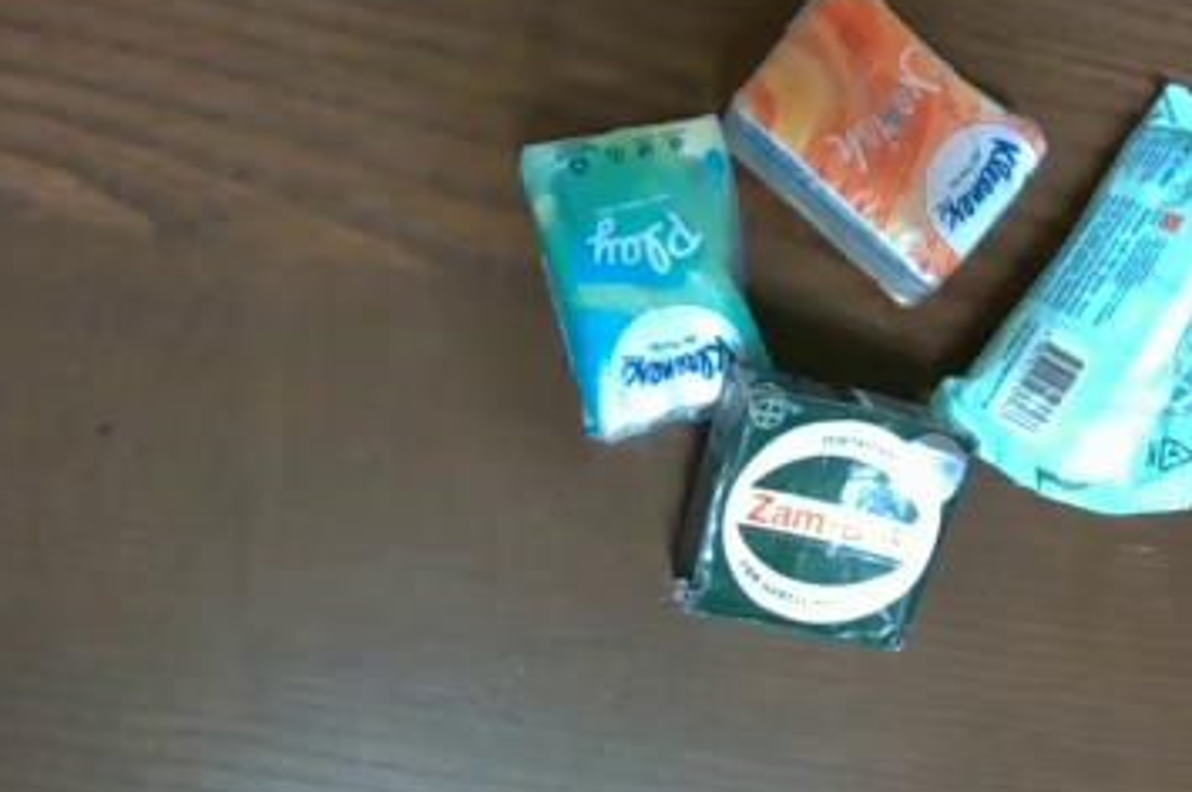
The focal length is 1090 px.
The physical length of the orange pack comes to roughly 7.3 centimeters.
